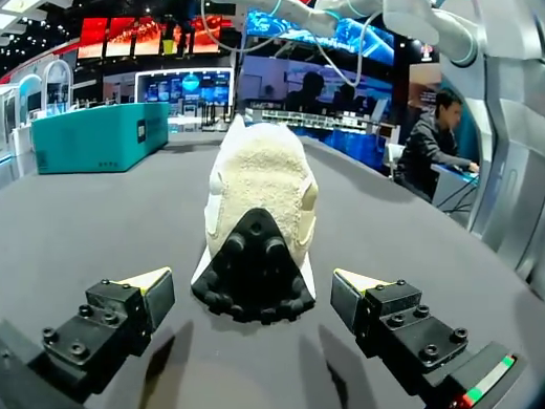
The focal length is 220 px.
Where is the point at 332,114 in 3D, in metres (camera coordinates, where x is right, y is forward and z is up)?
(0.755, 2.519, 1.098)

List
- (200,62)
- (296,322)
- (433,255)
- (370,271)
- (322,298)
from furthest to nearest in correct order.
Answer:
(200,62) → (433,255) → (370,271) → (322,298) → (296,322)

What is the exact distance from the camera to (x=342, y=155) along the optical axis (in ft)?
2.293

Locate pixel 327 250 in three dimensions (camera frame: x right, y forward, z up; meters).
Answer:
(0.057, 0.222, -0.047)

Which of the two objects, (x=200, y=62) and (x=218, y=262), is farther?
(x=200, y=62)

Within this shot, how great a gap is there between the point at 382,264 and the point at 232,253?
0.166 m

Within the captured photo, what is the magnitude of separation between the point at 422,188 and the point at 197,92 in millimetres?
4923

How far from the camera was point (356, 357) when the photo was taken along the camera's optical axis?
0.111 meters

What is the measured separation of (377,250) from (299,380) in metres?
0.170

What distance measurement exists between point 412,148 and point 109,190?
5.332 ft

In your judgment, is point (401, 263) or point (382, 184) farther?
point (382, 184)

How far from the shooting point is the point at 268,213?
10.7 cm

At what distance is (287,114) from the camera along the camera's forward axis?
96.67 inches

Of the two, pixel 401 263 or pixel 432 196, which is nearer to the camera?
pixel 401 263

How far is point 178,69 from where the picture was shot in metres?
4.103

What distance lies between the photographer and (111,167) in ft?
1.198

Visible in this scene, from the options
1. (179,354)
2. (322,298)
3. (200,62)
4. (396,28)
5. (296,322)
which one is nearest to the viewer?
(179,354)

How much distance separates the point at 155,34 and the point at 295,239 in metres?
5.733

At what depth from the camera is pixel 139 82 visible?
3991 millimetres

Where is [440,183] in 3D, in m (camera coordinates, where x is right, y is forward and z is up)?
(0.916, 0.947, 0.102)

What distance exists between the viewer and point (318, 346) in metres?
0.120

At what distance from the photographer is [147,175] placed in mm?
372

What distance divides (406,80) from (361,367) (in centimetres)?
502.2
